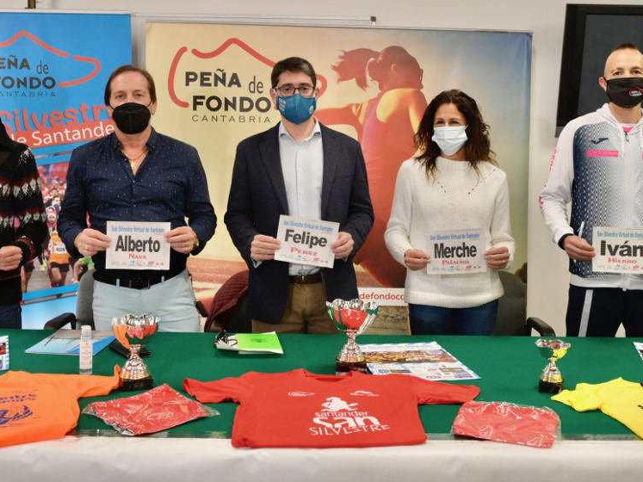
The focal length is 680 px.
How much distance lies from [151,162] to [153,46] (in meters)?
1.93

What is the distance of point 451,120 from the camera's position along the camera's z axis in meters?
2.97

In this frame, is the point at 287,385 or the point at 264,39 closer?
the point at 287,385

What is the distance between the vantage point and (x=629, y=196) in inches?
115

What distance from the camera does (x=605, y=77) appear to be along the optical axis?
3.05m

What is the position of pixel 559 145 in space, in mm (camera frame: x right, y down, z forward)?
(1060, -423, 3059)

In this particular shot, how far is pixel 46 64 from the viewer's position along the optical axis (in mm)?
4300

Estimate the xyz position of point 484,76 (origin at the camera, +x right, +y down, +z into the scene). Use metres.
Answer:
(1.08, -1.10, 4.57)

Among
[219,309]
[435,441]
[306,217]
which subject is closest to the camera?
[435,441]

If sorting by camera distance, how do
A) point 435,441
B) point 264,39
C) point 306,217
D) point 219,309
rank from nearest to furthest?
point 435,441
point 306,217
point 219,309
point 264,39

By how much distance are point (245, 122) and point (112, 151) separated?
179cm

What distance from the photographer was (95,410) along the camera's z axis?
1678 mm

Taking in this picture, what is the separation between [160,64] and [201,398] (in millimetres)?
3145

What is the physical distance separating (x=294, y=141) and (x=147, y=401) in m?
1.54

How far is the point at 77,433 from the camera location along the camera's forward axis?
5.16 ft

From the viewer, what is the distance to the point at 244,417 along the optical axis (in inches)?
64.0

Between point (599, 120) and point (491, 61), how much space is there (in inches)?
65.7

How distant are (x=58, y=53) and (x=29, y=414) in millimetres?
3302

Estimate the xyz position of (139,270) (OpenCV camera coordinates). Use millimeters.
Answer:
(-734, 119, 2710)

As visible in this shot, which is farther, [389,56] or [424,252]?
[389,56]

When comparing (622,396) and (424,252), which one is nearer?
(622,396)

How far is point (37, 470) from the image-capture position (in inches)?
57.7

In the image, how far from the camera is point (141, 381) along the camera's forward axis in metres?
1.87
